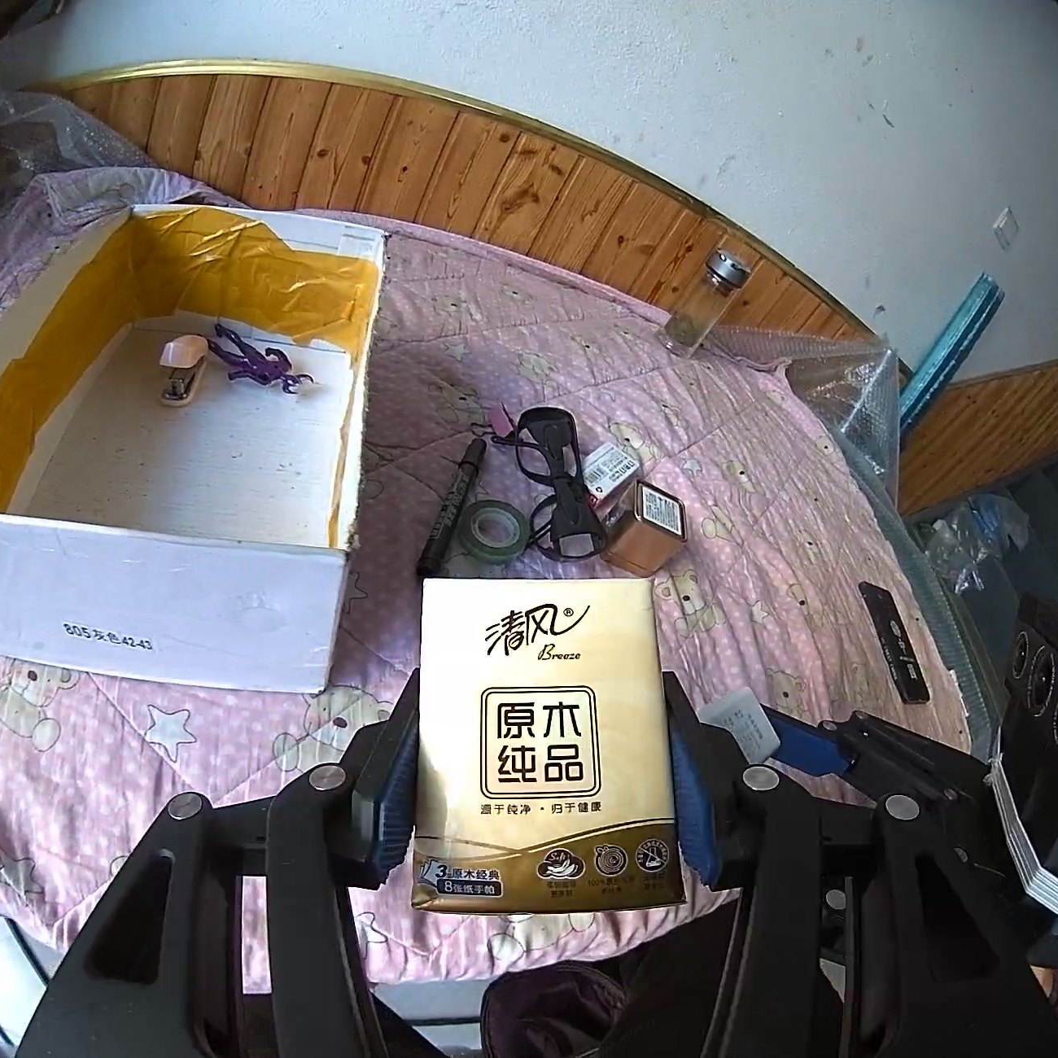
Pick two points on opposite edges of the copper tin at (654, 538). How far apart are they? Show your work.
Physical size: about 5.3 cm
Edges: (618, 515), (678, 553)
Apparent size = sqrt((678 - 618)^2 + (553 - 515)^2) = 71 px
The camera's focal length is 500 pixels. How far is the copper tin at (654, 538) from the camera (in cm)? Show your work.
Distance from the camera = focal length * physical size / apparent size = 500 * 5.3 / 71 = 37.3 cm
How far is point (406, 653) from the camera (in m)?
0.263
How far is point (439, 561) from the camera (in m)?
0.304
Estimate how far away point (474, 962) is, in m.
0.176
